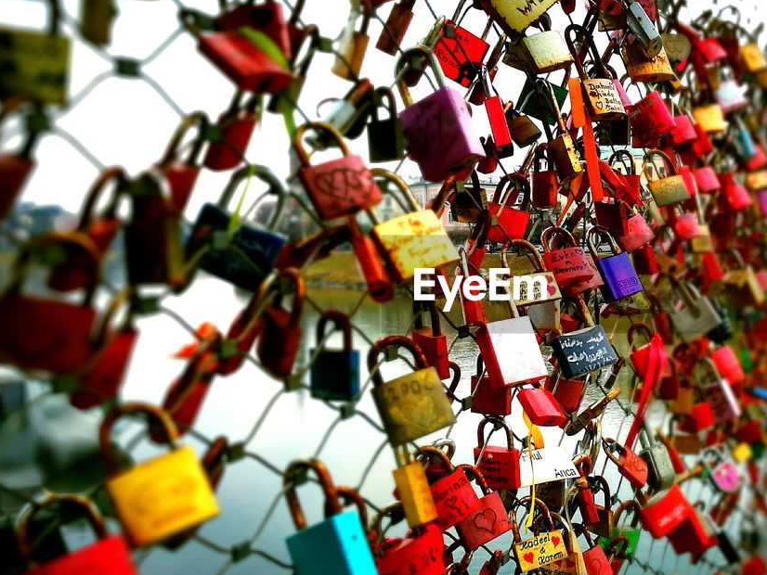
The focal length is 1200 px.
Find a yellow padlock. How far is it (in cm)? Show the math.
Location: (156, 481)
Edges: (123, 405), (178, 532)
Apparent span = √((178 - 123)² + (532 - 405)²) = 138 px
True span ≈ 6.4 cm
Distance = focal length × true span / apparent span = 1200 × 6.4 / 138 = 55.7 cm
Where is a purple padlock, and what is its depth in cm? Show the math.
Location: (437, 123)
Edges: (410, 49), (456, 176)
Apparent span = √((456 - 410)² + (176 - 49)²) = 135 px
True span ≈ 7.8 cm
Distance = focal length × true span / apparent span = 1200 × 7.8 / 135 = 69.3 cm
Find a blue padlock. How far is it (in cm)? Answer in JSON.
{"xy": [330, 546], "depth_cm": 62.8}
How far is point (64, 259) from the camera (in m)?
0.541
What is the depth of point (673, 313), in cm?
108.4
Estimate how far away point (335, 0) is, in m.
0.684
